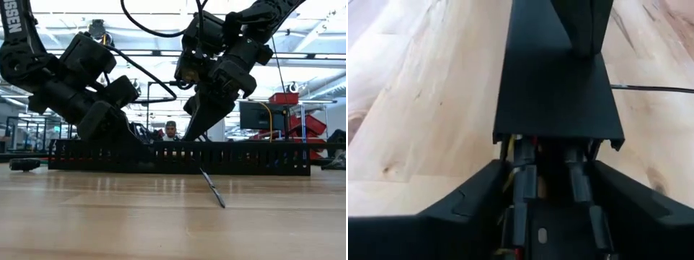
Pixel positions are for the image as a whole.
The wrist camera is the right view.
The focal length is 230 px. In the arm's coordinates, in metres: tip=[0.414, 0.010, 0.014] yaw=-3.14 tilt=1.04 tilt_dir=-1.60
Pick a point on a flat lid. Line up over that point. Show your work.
Flat lid: at (558, 86)
Spot straight below the gripper: (549, 173)
Error right in the image ≈ 0.004 m
Error up in the image ≈ 0.031 m
Image right, in the arm's axes = (cos(yaw), sin(yaw)) = (cos(-3.14), sin(-3.14)) = (-1.000, -0.002)
Image up, in the arm's axes = (-sin(yaw), cos(yaw)) = (0.002, -1.000)
Move = error right × image right + error up × image up = 0.004 × (-1.000, -0.002) + 0.031 × (0.002, -1.000) = (-0.004, -0.031) m
Goal = tip + move = (0.414, 0.010) + (-0.004, -0.031) = (0.410, -0.021) m
Distance to move = √((-0.004)² + (-0.031)²) = 0.031 m
Lined up already (within 0.02 m)? 0.031 ≥ 0.02, so no
